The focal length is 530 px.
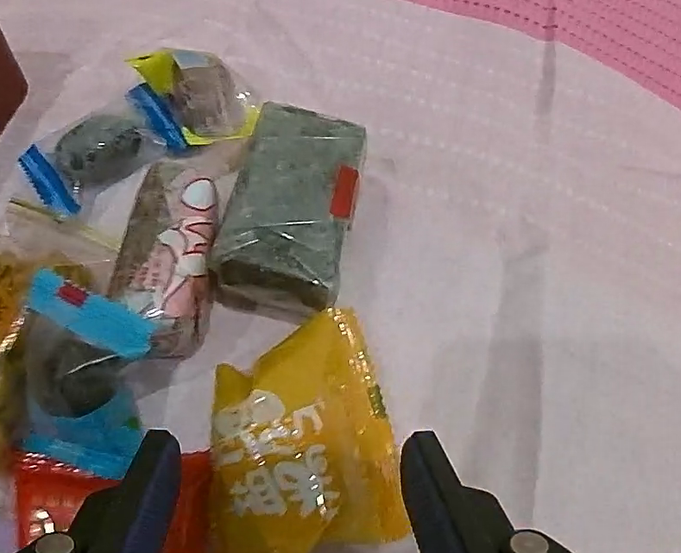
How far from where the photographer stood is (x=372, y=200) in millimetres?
184

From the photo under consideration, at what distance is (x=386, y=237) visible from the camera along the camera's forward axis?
0.585 feet

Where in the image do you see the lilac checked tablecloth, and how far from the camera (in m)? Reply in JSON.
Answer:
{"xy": [639, 325], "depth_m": 0.171}

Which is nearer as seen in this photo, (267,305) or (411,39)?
(267,305)

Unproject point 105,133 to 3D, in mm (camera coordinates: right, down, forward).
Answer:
(-80, -51, 168)

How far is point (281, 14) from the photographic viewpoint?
0.228 m

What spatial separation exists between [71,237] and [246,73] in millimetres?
100

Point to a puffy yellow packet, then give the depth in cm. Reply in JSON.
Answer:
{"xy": [306, 455], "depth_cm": 10.4}

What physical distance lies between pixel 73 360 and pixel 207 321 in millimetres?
44

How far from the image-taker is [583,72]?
22.7cm

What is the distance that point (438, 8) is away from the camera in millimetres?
241

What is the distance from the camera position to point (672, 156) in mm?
211

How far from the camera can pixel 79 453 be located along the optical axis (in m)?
0.129

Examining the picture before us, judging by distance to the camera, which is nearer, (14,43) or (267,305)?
(267,305)

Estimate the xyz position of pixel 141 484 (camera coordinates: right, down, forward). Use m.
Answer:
(-0.035, 0.037, 0.085)

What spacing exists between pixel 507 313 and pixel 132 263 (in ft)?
0.382

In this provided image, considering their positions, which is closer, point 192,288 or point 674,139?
point 192,288

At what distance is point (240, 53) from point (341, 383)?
0.162m

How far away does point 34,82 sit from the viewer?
204mm
